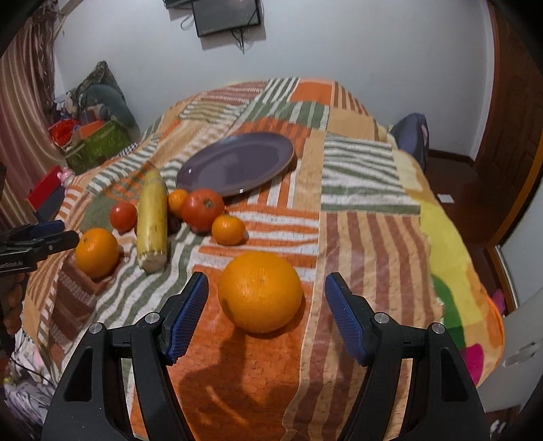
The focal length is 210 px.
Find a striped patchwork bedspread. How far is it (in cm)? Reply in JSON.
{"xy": [353, 207], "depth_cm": 23.3}
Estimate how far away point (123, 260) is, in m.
0.220
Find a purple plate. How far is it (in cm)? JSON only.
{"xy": [236, 164], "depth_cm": 32.7}
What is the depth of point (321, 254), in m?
0.186
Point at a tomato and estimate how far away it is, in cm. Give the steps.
Location: (202, 206)
Opposite edges: (189, 226), (214, 191)
Size in the image = √((214 - 189)² + (226 - 191)²) = 43 px
True size ≈ 4.7 cm
Distance from the camera = focal length · true size / size in the image = 210 · 4.7 / 43 = 23.0 cm
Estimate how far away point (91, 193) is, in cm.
35.5
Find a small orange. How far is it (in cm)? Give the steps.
Location: (229, 231)
Opposite edges: (211, 226), (245, 235)
Size in the image = √((245 - 211)² + (235 - 226)²) = 35 px
True size ≈ 3.5 cm
Distance from the camera = focal length · true size / size in the image = 210 · 3.5 / 35 = 21.0 cm
